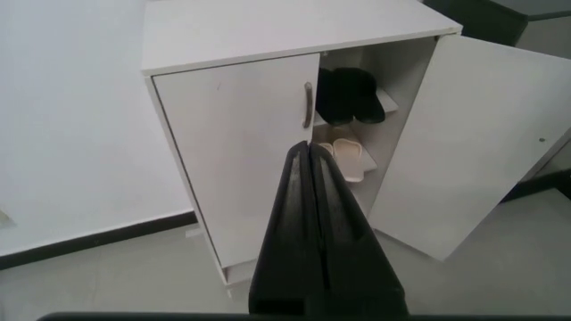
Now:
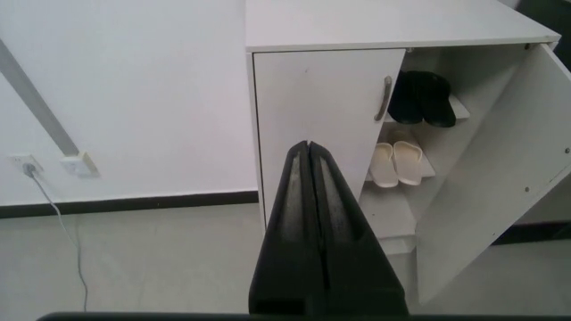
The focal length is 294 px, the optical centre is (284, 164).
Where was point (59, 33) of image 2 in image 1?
out of view
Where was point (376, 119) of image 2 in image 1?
[305, 126]
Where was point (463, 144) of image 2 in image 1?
[396, 136]
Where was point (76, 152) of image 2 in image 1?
out of view
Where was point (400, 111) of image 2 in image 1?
[329, 113]
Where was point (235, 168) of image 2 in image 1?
[176, 190]
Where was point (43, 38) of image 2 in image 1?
out of view
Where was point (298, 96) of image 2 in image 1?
[215, 115]
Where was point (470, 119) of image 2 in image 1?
[399, 111]
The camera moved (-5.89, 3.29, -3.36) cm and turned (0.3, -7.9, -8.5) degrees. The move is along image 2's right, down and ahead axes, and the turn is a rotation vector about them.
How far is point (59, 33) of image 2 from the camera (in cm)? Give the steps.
In image 1: out of view, so can't triangulate
Depth ≈ 69.9 cm
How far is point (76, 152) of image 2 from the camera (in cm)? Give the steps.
In image 1: out of view, so can't triangulate
Depth ≈ 95.9 cm
